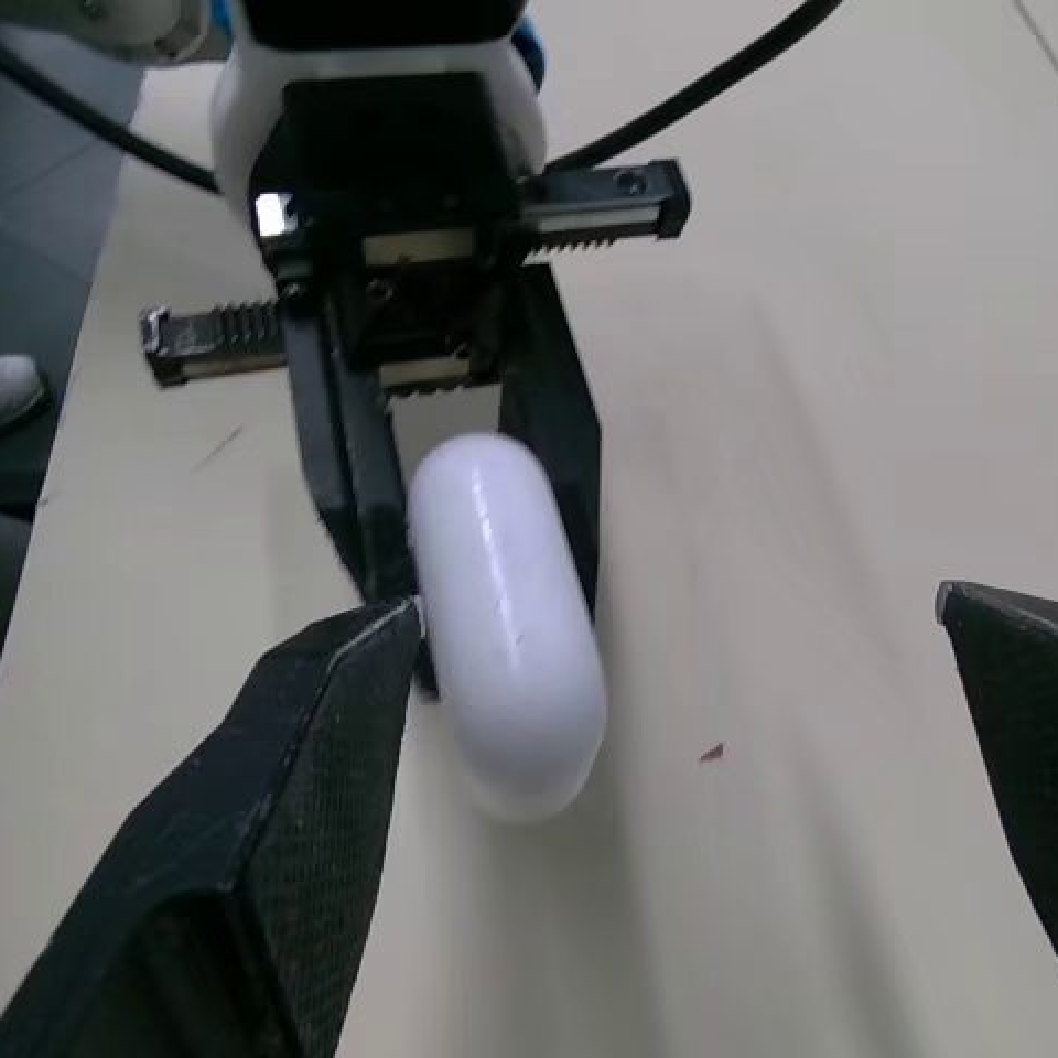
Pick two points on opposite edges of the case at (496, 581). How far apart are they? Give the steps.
True size ~ 5.6 cm
Edges: (460, 436), (554, 813)
Size in pixels = sqrt((554 - 460)**2 + (813 - 436)**2) = 389 px
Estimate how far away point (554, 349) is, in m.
0.153
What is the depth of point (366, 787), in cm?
8.1
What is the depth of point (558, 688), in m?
0.102
